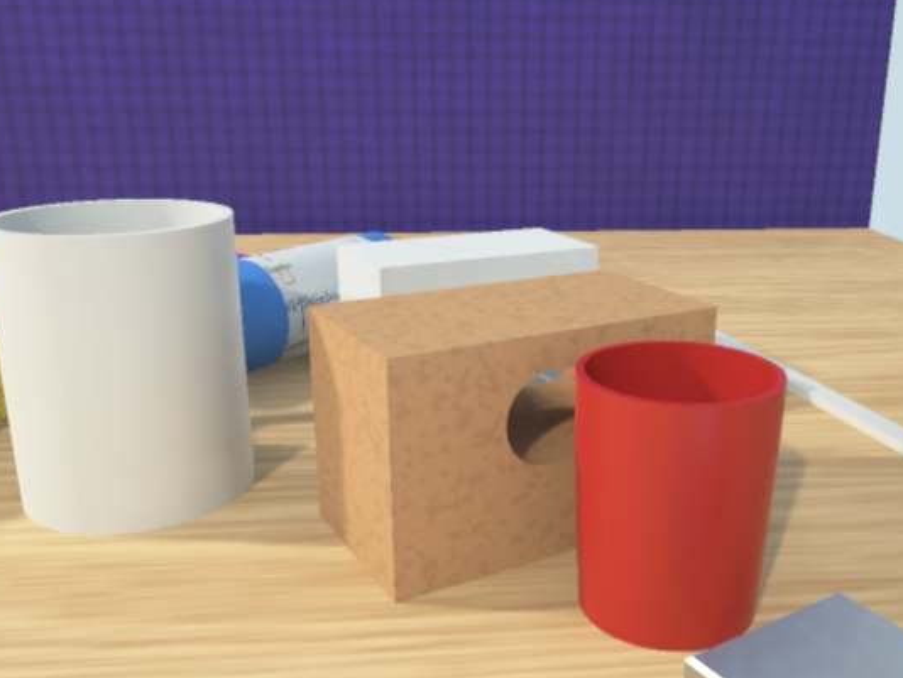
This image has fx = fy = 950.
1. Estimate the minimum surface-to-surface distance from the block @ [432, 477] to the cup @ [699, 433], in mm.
8
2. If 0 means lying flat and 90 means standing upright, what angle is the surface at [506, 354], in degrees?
90
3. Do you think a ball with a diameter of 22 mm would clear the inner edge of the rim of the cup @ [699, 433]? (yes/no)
Yes
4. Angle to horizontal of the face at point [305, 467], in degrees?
0
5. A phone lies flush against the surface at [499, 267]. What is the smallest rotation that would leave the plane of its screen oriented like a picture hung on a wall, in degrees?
0
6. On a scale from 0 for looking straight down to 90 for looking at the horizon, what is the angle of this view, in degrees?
74
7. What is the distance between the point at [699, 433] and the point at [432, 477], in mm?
70
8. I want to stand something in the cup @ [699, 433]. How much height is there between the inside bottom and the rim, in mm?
59
